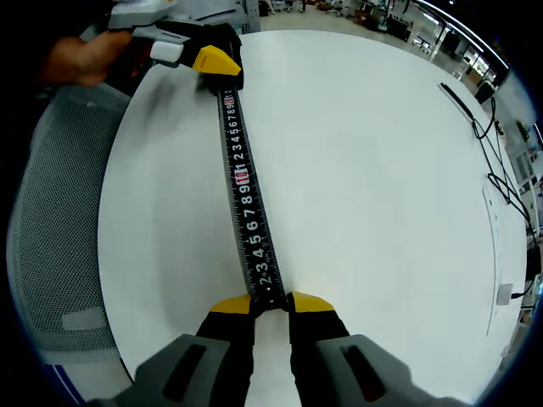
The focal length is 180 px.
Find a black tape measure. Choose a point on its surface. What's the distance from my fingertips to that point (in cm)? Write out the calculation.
Where the fingertips would meet: pixel (278, 292), depth ≈ 12.5 cm
Black tape measure: pixel (255, 246), depth ≈ 11.4 cm
Forward = object depth − fingertip depth = 11.4 − 12.5 = -1.1 cm
Right of the fingertips ≈ -1.5 cm
Down from the fingertips ≈ -3.8 cm
Distance = √(forward² + right² + down²) = √((-1.1)² + (-1.5)² + (-3.8)²) = 4.2 cm
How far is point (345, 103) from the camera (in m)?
0.177
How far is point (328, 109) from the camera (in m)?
0.173
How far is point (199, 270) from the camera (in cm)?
13.4
